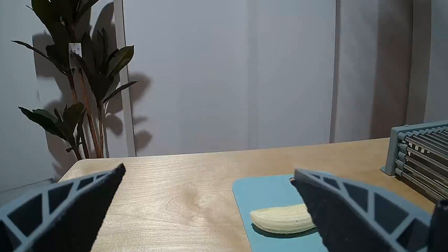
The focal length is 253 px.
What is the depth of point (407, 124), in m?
1.830
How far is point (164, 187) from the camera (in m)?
0.435
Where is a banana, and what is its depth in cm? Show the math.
Position in the image: (282, 218)
Edge pixels: (280, 206), (284, 234)
Size in pixels = √((284 - 280)² + (234 - 206)²) = 28 px
Actual size ≈ 3.4 cm
Distance = focal length · actual size / size in pixels = 253 · 3.4 / 28 = 30.7 cm
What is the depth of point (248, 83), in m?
1.706
